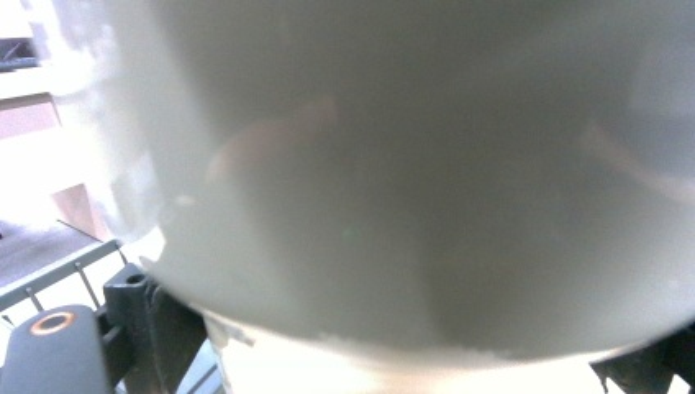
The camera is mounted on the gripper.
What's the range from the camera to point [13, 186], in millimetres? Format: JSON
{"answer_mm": 1278}
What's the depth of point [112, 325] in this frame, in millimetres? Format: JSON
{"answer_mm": 74}
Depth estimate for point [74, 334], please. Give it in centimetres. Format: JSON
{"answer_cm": 6.5}
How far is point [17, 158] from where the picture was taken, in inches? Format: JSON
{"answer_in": 49.7}
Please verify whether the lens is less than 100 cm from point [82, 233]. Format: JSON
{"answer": false}
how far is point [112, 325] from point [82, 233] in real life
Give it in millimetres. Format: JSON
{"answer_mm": 2096}
